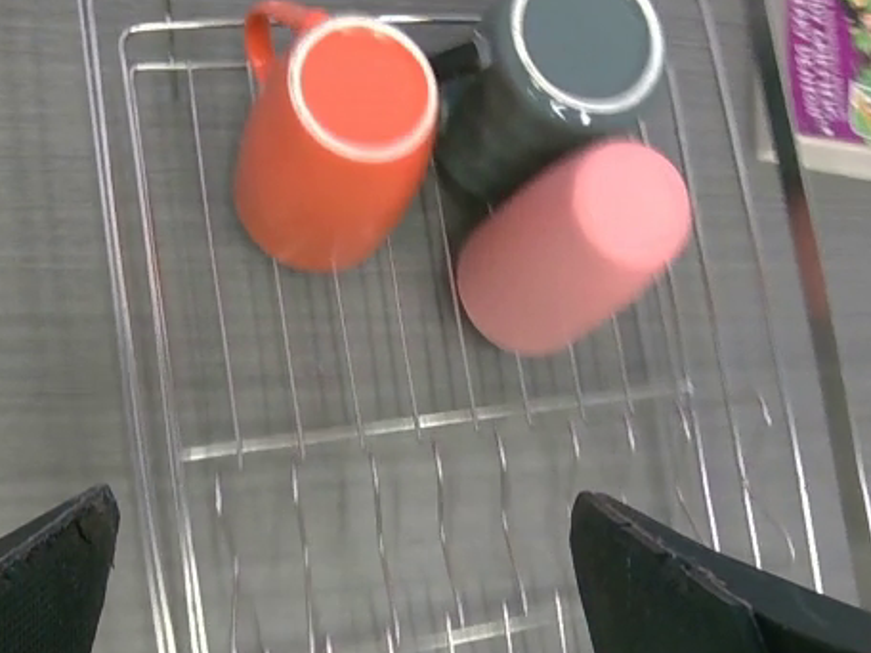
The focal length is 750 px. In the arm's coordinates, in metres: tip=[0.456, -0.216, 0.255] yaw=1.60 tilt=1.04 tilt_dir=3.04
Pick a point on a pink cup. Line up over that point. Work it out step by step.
Pink cup: pixel (572, 249)
Where the gripper would land: (252, 518)
Gap right in the picture ~ 0.113 m
Gap up in the picture ~ 0.105 m
Picture right, in the arm's axes = (cos(yaw), sin(yaw)) = (cos(1.60), sin(1.60)) = (-0.029, 1.000)
Picture up, in the arm's axes = (-sin(yaw), cos(yaw)) = (-1.000, -0.029)
Move = gap right * picture right + gap up * picture up = 0.113 * (-0.029, 1.000) + 0.105 * (-1.000, -0.029) = (-0.108, 0.110) m
New position = tip + move = (0.456, -0.216) + (-0.108, 0.110) = (0.348, -0.106) m
Length of the move = sqrt((-0.108)**2 + 0.110**2) = 0.154 m
Lined up before the move (within 0.02 m)? 0.154 >= 0.02, so no
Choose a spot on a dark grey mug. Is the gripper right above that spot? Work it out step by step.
Dark grey mug: pixel (560, 67)
Where the gripper would land: (252, 518)
Gap right in the picture ~ 0.115 m
Gap up in the picture ~ 0.187 m
Picture right, in the arm's axes = (cos(yaw), sin(yaw)) = (cos(1.60), sin(1.60)) = (-0.029, 1.000)
Picture up, in the arm's axes = (-sin(yaw), cos(yaw)) = (-1.000, -0.029)
Move = gap right * picture right + gap up * picture up = 0.115 * (-0.029, 1.000) + 0.187 * (-1.000, -0.029) = (-0.190, 0.110) m
New position = tip + move = (0.456, -0.216) + (-0.190, 0.110) = (0.266, -0.106) m
Length of the move = sqrt((-0.190)**2 + 0.110**2) = 0.220 m
Lined up (within 0.02 m)? 0.220 >= 0.02, so no
